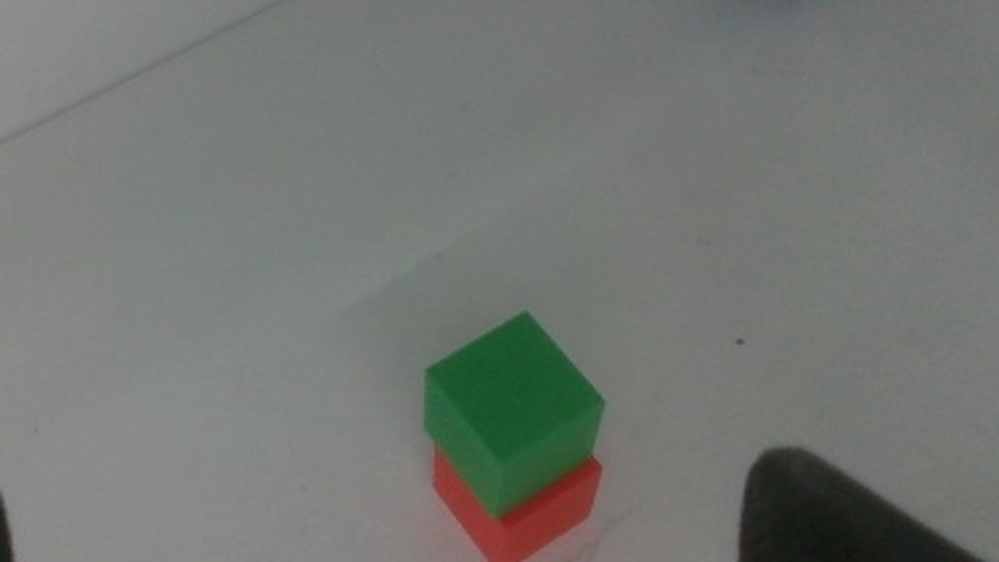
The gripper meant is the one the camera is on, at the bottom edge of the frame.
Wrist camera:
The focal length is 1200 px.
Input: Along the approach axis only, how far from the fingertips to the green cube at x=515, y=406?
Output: roughly 29.4 centimeters
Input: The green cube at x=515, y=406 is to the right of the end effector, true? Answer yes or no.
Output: yes
